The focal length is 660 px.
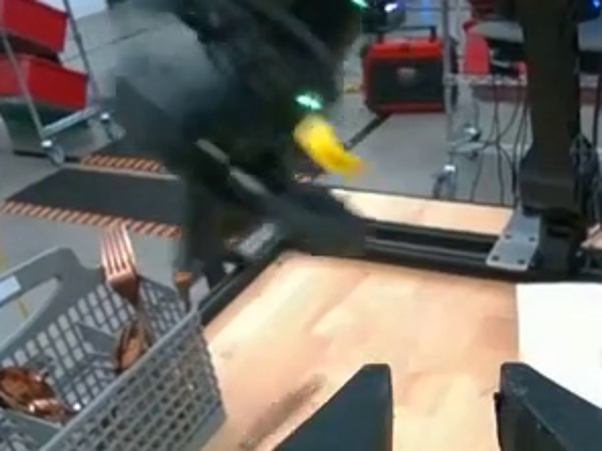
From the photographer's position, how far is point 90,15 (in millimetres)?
5142

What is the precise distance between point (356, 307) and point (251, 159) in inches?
16.73

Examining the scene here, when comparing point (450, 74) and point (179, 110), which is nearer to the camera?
point (179, 110)

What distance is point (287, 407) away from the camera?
0.636m

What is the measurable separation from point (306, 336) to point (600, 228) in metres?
0.377

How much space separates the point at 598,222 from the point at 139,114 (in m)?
0.580

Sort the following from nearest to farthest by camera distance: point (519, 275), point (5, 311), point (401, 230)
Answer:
point (5, 311), point (519, 275), point (401, 230)

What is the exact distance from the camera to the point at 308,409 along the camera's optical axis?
2.062 ft

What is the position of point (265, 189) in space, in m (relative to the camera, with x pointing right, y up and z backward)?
(-0.018, 0.019, -0.372)

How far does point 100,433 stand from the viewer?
0.506 m

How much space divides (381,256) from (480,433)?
1.060 ft

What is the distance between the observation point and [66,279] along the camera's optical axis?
1.903ft

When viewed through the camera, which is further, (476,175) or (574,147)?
(476,175)

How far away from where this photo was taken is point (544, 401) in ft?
0.277

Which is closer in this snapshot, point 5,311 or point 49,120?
point 5,311

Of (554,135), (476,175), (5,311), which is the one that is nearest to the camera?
(5,311)

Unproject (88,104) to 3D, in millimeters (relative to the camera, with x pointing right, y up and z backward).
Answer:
(-1193, 678, -4000)

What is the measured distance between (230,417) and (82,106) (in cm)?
362.3

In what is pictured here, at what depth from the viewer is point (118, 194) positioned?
3.411 meters

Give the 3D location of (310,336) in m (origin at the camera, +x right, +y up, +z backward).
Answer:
(0.012, -0.124, -0.732)

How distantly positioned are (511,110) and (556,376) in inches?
98.43

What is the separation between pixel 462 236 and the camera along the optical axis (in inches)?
33.03

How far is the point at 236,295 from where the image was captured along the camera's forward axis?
0.830 m
